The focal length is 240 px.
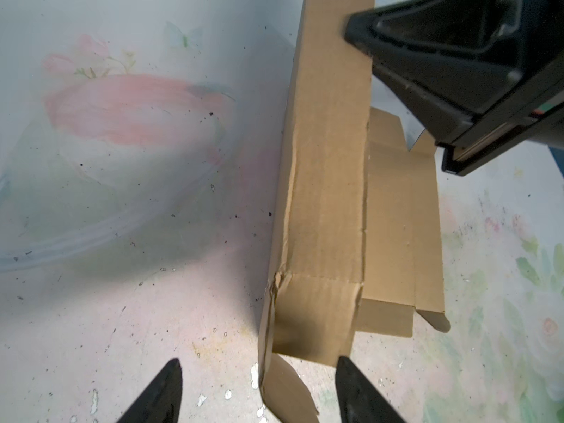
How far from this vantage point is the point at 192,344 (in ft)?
0.652

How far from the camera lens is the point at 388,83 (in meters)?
0.137

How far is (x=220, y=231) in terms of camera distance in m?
0.235

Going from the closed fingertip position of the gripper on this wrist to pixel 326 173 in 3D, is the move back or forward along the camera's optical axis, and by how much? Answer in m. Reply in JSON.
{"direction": "forward", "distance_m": 0.020}

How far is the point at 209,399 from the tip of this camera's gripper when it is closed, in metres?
0.151

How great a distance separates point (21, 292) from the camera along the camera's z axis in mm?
164

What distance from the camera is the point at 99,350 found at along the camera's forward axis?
17.2 cm

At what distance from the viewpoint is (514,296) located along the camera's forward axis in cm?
36.8

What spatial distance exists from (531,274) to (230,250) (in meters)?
0.455

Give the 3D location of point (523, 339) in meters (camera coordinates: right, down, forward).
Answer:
(0.331, 0.165, 0.353)

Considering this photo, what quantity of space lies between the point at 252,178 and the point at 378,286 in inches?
7.35

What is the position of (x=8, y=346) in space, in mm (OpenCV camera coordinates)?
(-209, 95, 152)

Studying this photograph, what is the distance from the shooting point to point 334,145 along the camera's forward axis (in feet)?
0.374

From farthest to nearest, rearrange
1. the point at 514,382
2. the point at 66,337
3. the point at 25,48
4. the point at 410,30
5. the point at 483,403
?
the point at 514,382, the point at 483,403, the point at 25,48, the point at 66,337, the point at 410,30

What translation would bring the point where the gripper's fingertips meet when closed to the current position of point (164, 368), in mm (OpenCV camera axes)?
(-32, -4, -10)

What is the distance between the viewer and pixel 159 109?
0.245 metres

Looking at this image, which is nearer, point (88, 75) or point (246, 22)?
point (88, 75)

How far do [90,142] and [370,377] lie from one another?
359mm

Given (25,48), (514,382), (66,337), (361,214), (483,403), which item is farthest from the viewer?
(514,382)

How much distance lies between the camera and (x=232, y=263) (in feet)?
0.757

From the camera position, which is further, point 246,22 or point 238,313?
point 246,22

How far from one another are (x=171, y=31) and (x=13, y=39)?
0.146 meters

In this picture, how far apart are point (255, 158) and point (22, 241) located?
22.1cm

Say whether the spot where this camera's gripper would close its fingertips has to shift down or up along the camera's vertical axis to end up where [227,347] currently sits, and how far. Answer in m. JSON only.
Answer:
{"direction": "down", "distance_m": 0.060}

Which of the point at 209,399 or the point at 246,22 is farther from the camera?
the point at 246,22

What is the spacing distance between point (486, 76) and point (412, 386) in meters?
0.292

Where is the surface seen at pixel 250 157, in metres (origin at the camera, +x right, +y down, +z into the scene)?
(-0.038, -0.055, 0.269)
